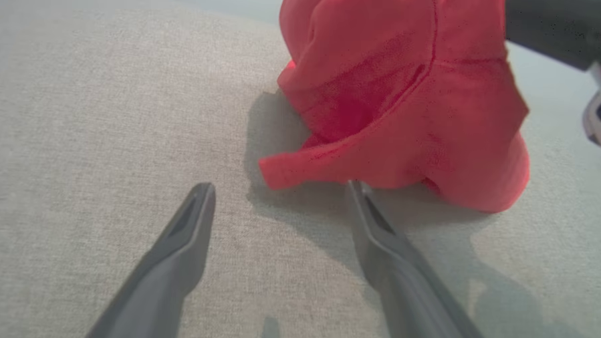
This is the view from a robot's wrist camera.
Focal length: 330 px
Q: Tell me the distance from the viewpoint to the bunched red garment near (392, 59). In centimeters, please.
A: around 13.2 centimetres
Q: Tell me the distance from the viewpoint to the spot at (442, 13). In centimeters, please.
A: around 11.2 centimetres
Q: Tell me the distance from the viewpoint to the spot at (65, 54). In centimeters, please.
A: around 23.2 centimetres
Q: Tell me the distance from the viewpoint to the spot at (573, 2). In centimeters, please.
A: around 9.7 centimetres
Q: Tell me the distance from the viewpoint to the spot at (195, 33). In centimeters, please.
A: around 31.6 centimetres
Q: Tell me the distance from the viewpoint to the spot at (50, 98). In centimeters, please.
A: around 19.7 centimetres
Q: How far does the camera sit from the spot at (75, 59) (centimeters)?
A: around 23.1 centimetres
